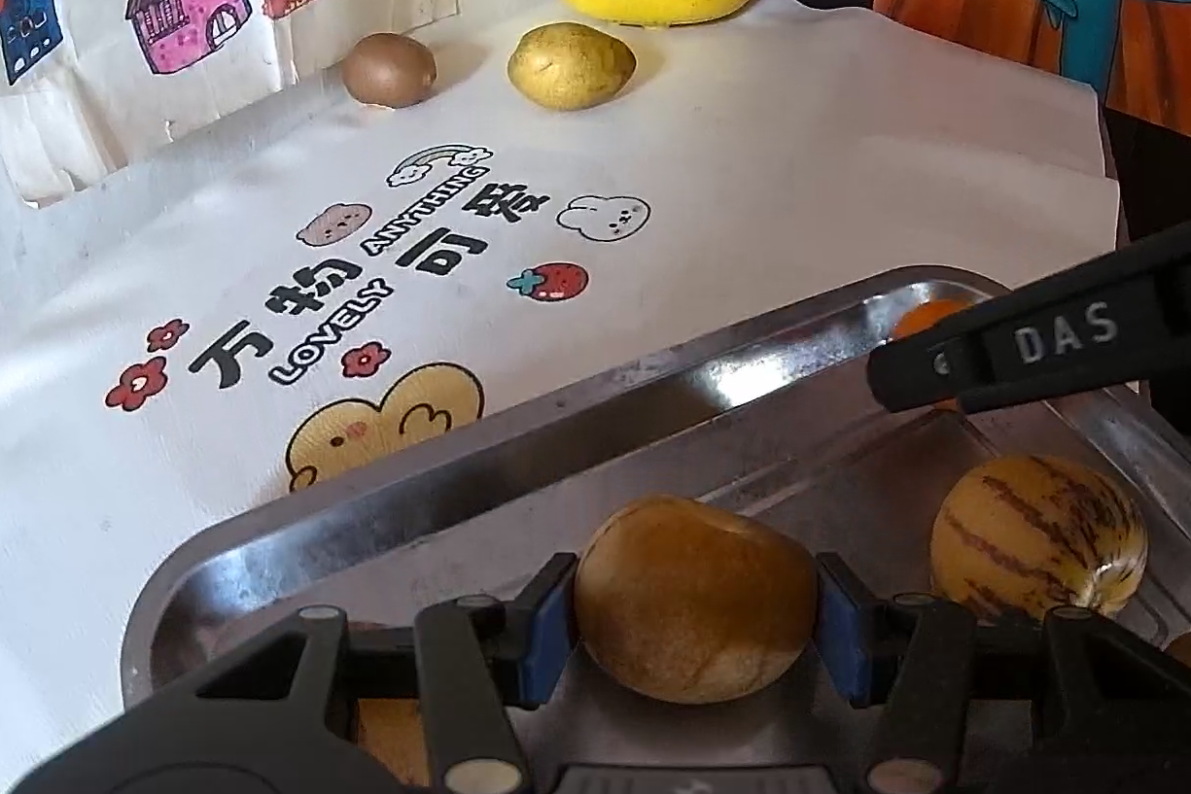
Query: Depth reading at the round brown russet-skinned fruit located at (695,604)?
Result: Around 124 mm.
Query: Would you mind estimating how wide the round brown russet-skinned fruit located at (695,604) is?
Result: That'd be about 46 mm.
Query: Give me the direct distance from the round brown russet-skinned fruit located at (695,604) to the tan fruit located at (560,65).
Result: Best guess: 339 mm.
